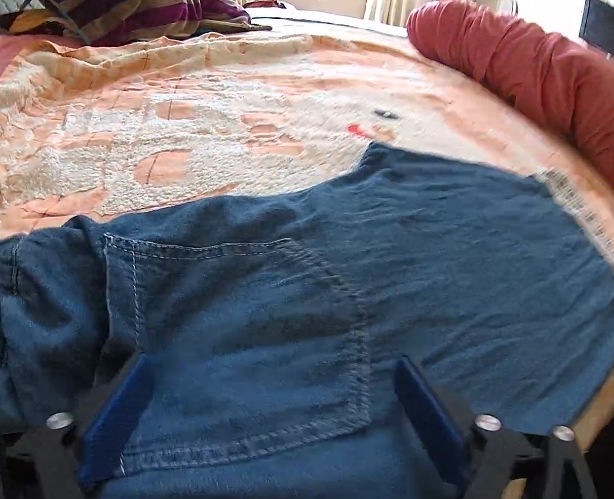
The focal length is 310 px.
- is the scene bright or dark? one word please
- bright
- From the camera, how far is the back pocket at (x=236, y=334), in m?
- 0.119 m
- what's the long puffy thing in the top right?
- a rolled-up coral-red fabric bundle
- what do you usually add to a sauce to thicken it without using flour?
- cornstarch mixed with water
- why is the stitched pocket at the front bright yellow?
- it isn't yellow, the pocket is blue like the fabric around it.
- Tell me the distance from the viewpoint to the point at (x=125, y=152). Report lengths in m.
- 0.230 m
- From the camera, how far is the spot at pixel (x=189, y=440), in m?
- 0.085 m
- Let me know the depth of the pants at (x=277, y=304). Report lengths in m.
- 0.131 m
